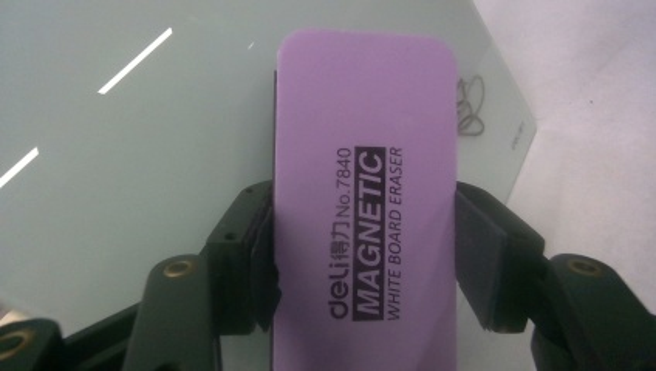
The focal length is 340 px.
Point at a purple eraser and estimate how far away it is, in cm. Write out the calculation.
Pixel: (365, 175)
Endpoints: (274, 200), (452, 200)
Size in the image = 452 − 274 = 178 px
Physical size ≈ 4.3 cm
Depth = focal length × physical size / size in the image = 340 × 4.3 / 178 = 8.2 cm
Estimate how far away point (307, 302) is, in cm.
7.7
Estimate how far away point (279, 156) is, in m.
0.079
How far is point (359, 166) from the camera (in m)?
0.081
